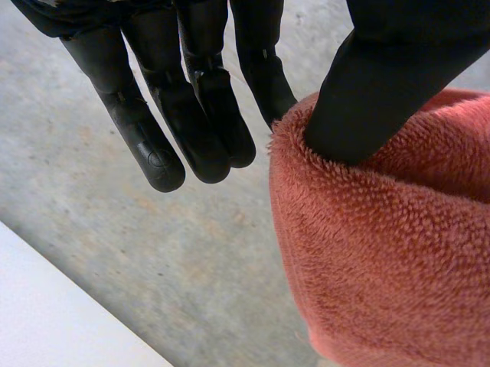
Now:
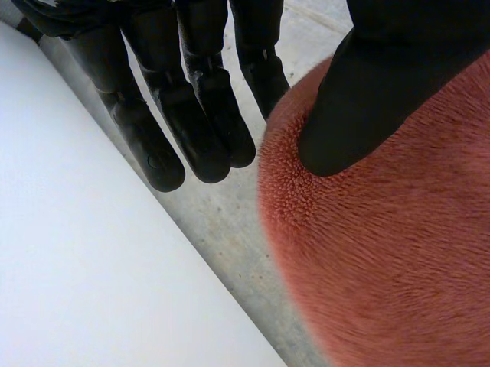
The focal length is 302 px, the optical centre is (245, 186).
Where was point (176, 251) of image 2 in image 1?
[17, 263]
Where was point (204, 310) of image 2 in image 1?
[57, 318]
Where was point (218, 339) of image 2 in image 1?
[75, 343]
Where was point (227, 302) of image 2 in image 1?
[83, 303]
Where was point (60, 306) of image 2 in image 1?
out of view
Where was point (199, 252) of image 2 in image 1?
[48, 258]
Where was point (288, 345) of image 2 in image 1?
[149, 327]
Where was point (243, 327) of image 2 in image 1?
[102, 323]
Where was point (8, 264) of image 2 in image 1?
out of view
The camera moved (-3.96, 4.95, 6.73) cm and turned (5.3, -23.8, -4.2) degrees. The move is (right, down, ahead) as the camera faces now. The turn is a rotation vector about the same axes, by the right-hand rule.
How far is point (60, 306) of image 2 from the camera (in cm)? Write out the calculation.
In image 1: out of view, so can't triangulate
Depth by eye ~ 31.3 cm
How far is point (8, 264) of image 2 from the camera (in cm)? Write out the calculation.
In image 1: out of view, so can't triangulate
Depth by eye ~ 30.8 cm
